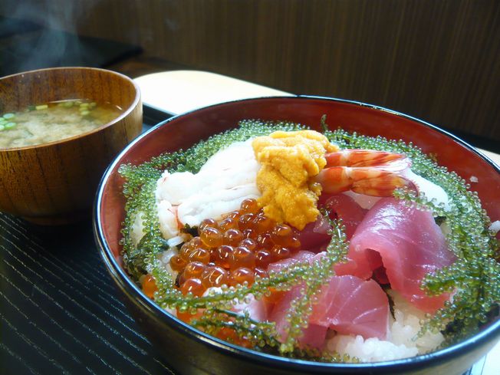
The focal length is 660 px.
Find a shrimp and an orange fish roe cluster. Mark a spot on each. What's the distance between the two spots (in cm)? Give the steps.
Shrimp: at (364, 172), depth: about 27.9 cm
Orange fish roe cluster: at (232, 250), depth: about 25.9 cm
Difference across the image: about 6.3 cm
Depth difference = 27.9 - 25.9 = 2.0 cm
Total distance = sqrt(difference across the image^2 + depth difference^2) = sqrt(6.3^2 + 2.0^2) = 6.6 cm
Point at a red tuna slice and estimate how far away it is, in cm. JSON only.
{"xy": [399, 250], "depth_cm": 25.5}
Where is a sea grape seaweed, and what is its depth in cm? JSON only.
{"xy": [263, 335], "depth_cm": 22.6}
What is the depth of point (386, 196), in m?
0.28
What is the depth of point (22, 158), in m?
0.30
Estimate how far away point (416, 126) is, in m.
0.32
